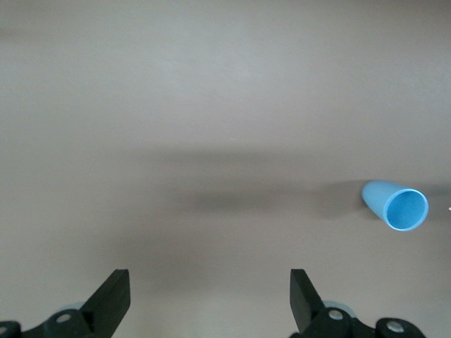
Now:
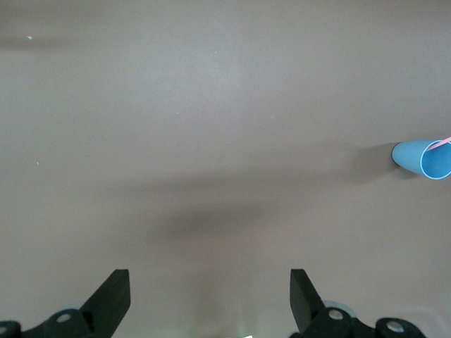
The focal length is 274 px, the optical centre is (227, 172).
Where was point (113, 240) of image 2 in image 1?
[54, 248]
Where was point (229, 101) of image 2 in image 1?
[186, 117]
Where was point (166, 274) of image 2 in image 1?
hidden
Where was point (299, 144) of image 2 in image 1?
[261, 171]
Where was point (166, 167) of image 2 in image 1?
[114, 180]
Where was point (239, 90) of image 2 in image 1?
[198, 106]
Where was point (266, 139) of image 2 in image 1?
[224, 162]
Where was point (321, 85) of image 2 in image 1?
[290, 110]
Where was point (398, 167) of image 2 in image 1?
[366, 207]
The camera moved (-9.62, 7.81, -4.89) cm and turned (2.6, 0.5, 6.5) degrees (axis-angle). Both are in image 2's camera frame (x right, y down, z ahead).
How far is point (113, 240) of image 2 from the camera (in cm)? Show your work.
Same point in image 1: (54, 248)
Lens distortion: small
With the camera's turn undone = (54, 248) rotated by (-2.6, -0.5, -6.5) degrees = (59, 282)
Parallax in x = 59 - 113 = -54 px
Pixels from centre = 59 - 227 = -168 px
Depth = (focal length · move right - pixels from centre · move ahead) / parallax = (274 · (-9.62) - (-168) · (-4.89)) / (-54) = (-2635.88 - 821.52) / (-54) = -3457.4 / (-54) = 64.0 cm
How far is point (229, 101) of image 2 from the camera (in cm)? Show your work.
Same point in image 1: (186, 117)
Lens distortion: small
With the camera's turn undone = (186, 117) rotated by (-2.6, -0.5, -6.5) degrees = (179, 135)
Parallax in x = 179 - 229 = -50 px
Pixels from centre = 179 - 227 = -48 px
Depth = (focal length · move right - pixels from centre · move ahead) / parallax = (274 · (-9.62) - (-48) · (-4.89)) / (-50) = (-2635.88 - 234.72) / (-50) = -2870.6 / (-50) = 57.4 cm
